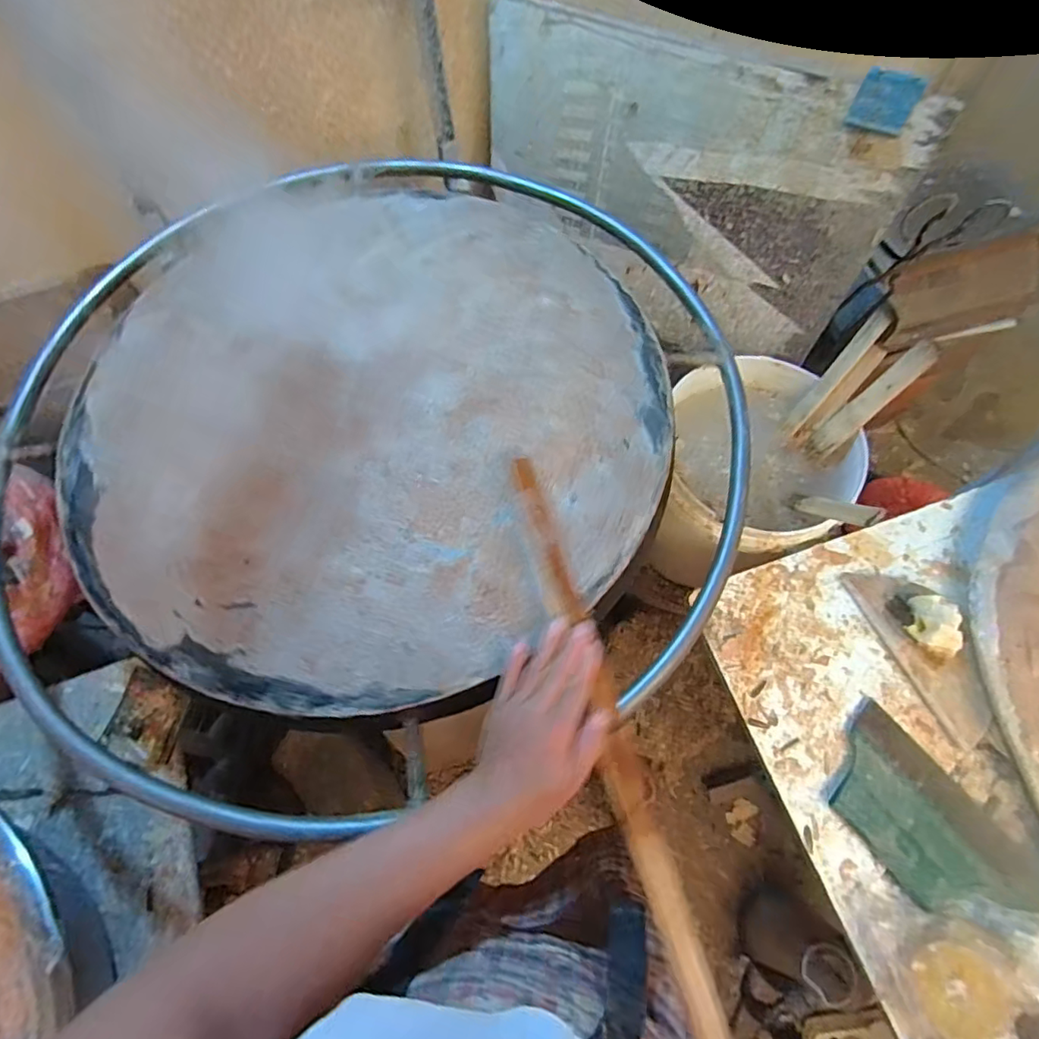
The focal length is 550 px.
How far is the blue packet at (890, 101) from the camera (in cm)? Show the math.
Opposite edges: (903, 71), (872, 134)
Actual span: about 8.2 cm
Apparent span = sqrt((903 - 872)^2 + (134 - 71)^2) = 70 px
Depth = focal length * actual span / apparent span = 550 * 8.2 / 70 = 64.4 cm
